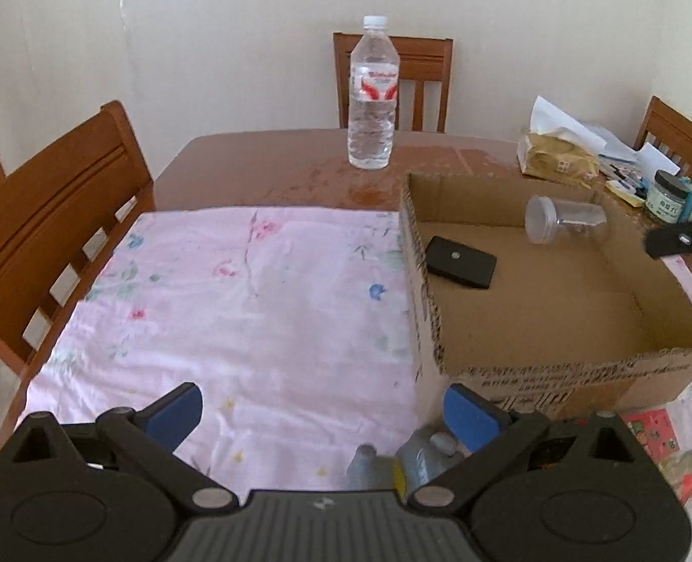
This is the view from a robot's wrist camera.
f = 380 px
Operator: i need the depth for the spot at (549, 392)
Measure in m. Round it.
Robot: 0.20 m.
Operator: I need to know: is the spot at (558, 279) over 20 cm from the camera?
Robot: Yes
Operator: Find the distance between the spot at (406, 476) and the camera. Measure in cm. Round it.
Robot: Looks like 18 cm.
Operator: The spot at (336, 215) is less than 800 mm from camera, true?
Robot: Yes
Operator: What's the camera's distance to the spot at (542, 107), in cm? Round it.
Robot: The camera is 48 cm from the spot at (542, 107).
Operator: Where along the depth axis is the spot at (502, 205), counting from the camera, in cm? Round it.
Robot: Somewhere near 39 cm.
